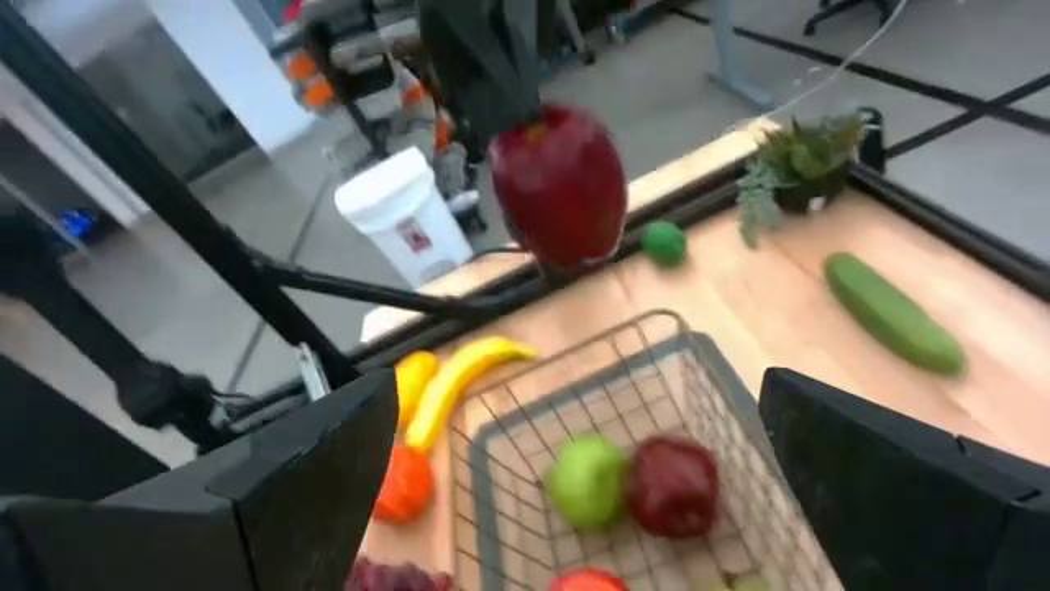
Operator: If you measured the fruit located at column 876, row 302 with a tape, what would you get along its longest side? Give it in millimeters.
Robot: Approximately 150 mm.
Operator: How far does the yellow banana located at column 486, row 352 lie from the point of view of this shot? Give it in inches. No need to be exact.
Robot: Approximately 26 in.
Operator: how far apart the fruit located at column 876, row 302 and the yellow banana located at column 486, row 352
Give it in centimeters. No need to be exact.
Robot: Approximately 42 cm.
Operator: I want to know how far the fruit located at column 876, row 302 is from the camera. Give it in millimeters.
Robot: Approximately 467 mm.
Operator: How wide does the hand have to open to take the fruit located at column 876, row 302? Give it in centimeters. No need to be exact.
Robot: Approximately 4 cm.
